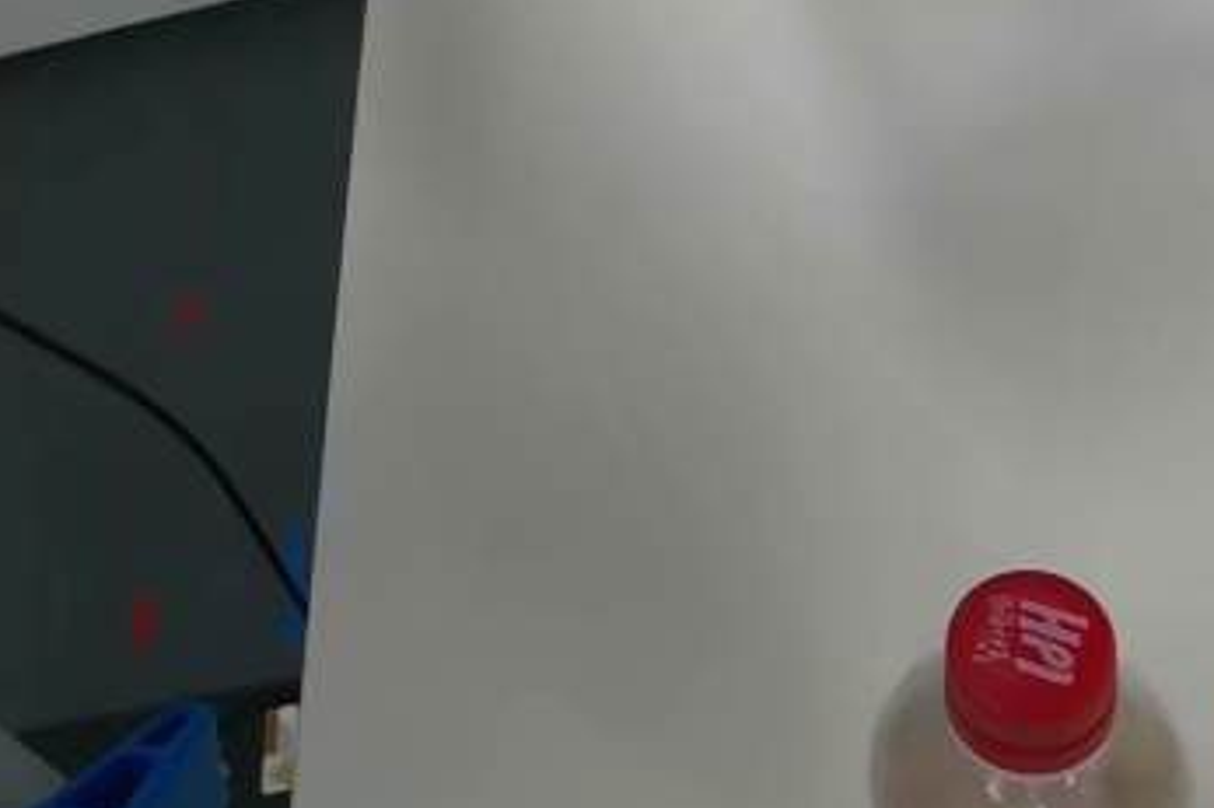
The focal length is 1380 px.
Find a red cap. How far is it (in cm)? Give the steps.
Location: (1019, 666)
Edge pixels: (1030, 571), (1030, 771)
Size in pixels = 771 - 571 = 200 px
Physical size ≈ 3.5 cm
Depth = focal length · physical size / size in pixels = 1380 · 3.5 / 200 = 24.1 cm
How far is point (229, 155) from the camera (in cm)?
205.4
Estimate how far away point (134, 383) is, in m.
1.799
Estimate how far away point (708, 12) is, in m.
0.713
